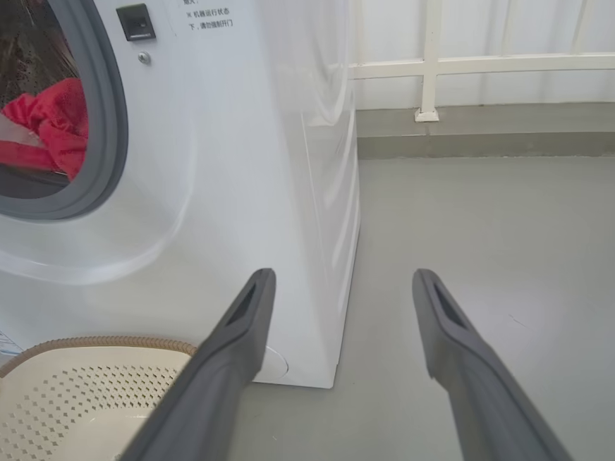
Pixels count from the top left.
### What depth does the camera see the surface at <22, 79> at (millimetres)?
approx. 606mm

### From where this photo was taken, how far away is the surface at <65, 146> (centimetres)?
approx. 33.9cm

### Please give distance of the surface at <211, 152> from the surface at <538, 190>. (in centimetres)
approx. 86.0cm

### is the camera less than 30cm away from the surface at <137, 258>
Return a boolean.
false

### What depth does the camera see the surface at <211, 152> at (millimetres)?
approx. 277mm

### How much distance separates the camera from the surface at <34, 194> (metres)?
approx. 0.391m

